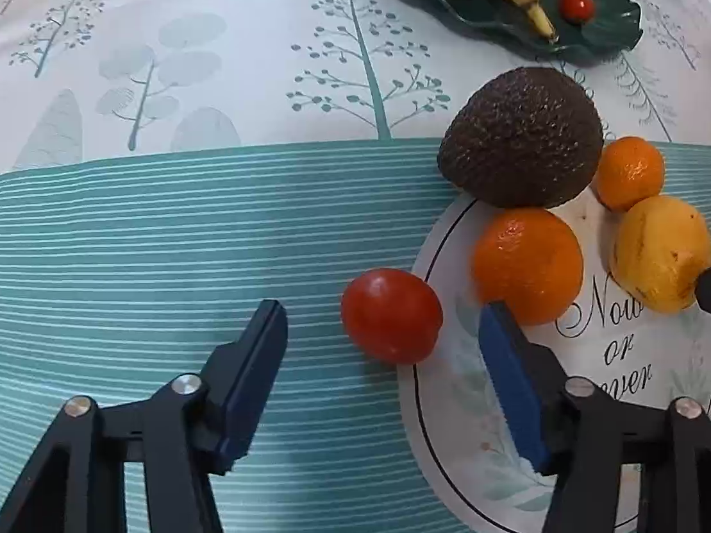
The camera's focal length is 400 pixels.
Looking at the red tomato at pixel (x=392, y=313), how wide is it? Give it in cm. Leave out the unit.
3.5
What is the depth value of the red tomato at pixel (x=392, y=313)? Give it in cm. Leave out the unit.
12.6
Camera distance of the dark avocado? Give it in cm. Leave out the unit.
13.7
